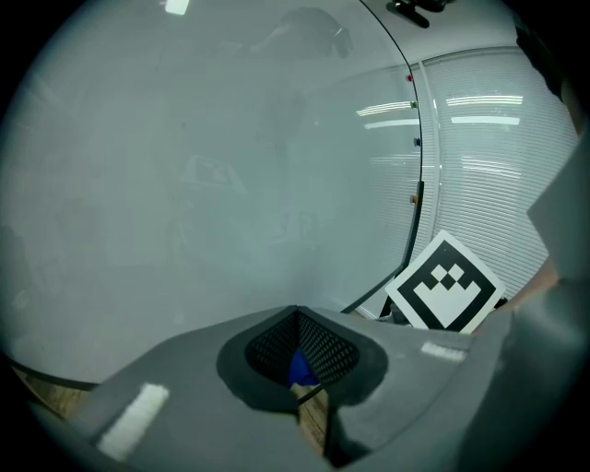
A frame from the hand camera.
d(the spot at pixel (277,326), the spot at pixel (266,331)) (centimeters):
0.9
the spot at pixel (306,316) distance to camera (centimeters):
8.6
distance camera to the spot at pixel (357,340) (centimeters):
5.5
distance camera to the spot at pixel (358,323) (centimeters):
7.1
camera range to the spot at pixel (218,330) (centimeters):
6.2
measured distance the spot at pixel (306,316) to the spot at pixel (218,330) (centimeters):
5.5
